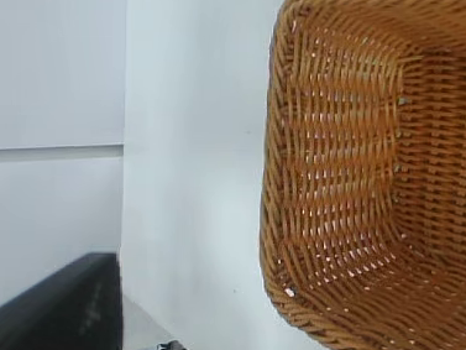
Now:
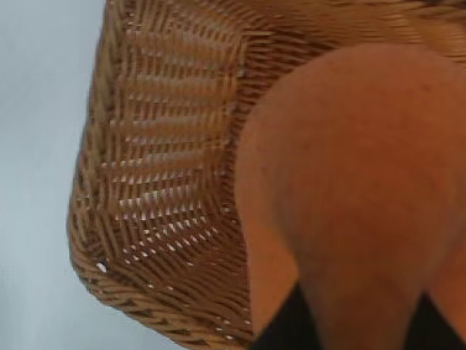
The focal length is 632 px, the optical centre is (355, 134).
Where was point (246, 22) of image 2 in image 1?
[398, 50]
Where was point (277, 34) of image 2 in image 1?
[428, 56]
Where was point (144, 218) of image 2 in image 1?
[325, 246]
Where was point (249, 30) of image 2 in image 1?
[402, 57]
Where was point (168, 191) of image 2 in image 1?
[346, 220]
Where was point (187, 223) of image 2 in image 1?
[365, 250]
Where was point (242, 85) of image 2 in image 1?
[403, 112]
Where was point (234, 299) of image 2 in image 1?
[402, 321]
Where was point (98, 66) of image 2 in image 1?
[268, 110]
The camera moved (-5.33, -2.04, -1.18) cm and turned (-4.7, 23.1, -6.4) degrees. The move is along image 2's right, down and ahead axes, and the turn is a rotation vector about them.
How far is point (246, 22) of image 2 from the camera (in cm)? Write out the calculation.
In image 1: (398, 50)
Lens distortion: small
Without the rotation = (398, 50) rotated by (4.7, -23.1, 6.4) degrees = (147, -19)
Disparity in x = 147 - 246 = -99 px
Pixels from centre = 147 - 355 = -208 px
Depth = (focal length * move right - pixels from centre * move ahead) / disparity = (632 * (-5.33) - (-208) * (-1.18)) / (-99) = (-3368.56 - 245.44) / (-99) = -3614 / (-99) = 36.5 cm
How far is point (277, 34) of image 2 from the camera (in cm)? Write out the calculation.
In image 1: (428, 56)
Lens distortion: small
Without the rotation = (428, 56) rotated by (4.7, -23.1, 6.4) degrees = (179, -7)
Disparity in x = 179 - 277 = -98 px
Pixels from centre = 179 - 355 = -176 px
Depth = (focal length * move right - pixels from centre * move ahead) / disparity = (632 * (-5.33) - (-176) * (-1.18)) / (-98) = (-3368.56 - 207.68) / (-98) = -3576.24 / (-98) = 36.5 cm
